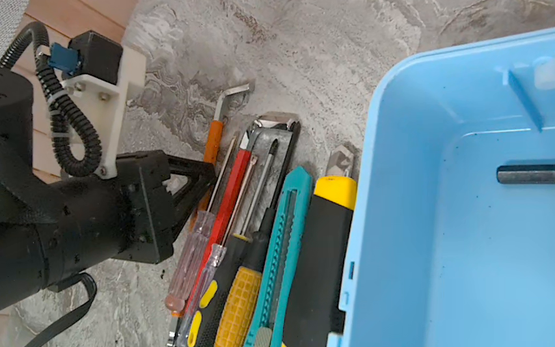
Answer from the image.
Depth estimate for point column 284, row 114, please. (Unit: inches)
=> Maybe 13.8 in.
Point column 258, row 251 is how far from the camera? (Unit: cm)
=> Around 31.1 cm.
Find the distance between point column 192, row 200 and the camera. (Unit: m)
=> Its depth is about 0.357 m.
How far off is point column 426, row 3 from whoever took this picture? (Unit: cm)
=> Roughly 28.7 cm.
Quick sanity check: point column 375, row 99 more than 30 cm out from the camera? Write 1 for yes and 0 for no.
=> 0
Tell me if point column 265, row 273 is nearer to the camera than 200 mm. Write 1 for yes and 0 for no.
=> 0
